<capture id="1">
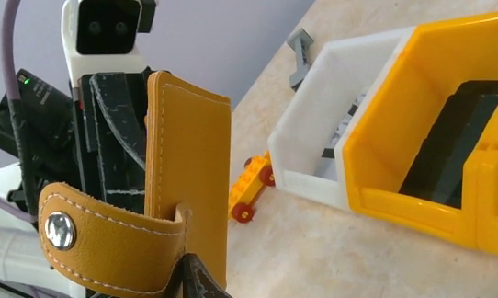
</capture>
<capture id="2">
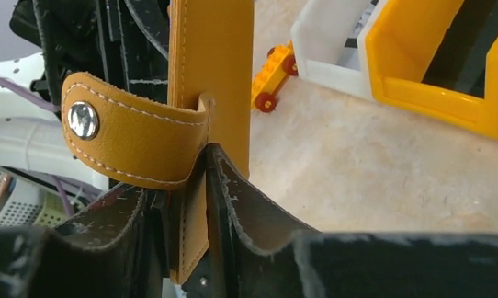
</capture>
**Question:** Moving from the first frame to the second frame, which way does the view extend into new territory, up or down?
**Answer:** Down

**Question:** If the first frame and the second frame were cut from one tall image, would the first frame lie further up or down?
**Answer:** Up

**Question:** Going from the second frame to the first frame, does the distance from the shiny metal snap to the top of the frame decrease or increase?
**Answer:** Increase

